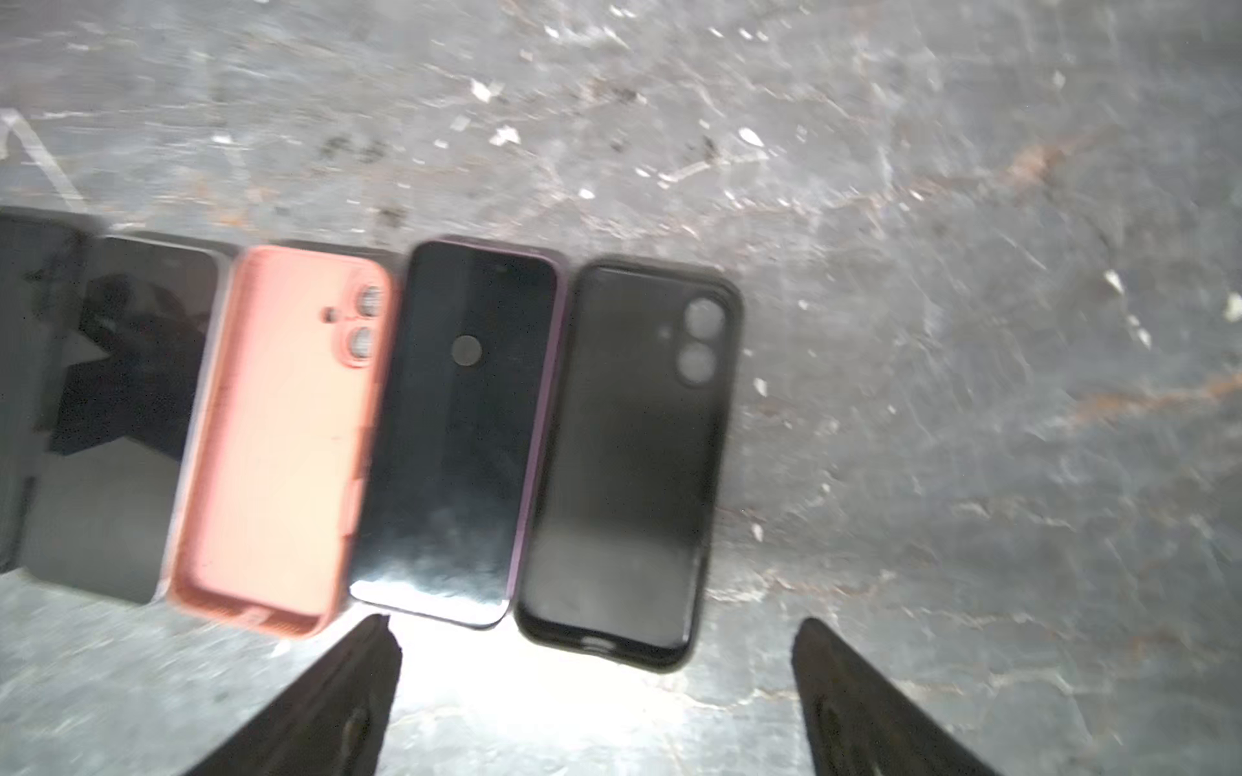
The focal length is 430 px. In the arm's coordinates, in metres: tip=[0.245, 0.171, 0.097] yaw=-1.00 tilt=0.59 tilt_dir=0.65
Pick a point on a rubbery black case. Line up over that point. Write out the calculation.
Rubbery black case: at (632, 463)
Where the gripper would land: (611, 545)
Offset right in the picture ≈ 0.008 m
Offset up in the picture ≈ 0.031 m
Picture right, in the arm's axes = (cos(yaw), sin(yaw)) = (cos(-1.00), sin(-1.00)) = (0.540, -0.841)
Picture up, in the arm's axes = (-sin(yaw), cos(yaw)) = (0.841, 0.540)
Move = offset right × picture right + offset up × picture up = 0.008 × (0.540, -0.841) + 0.031 × (0.841, 0.540) = (0.030, 0.010) m
New position = tip + move = (0.245, 0.171) + (0.030, 0.010) = (0.275, 0.181) m
Distance to move = √(0.030² + 0.010²) = 0.032 m
Lined up before the move (within 0.02 m)? 0.032 ≥ 0.02, so no
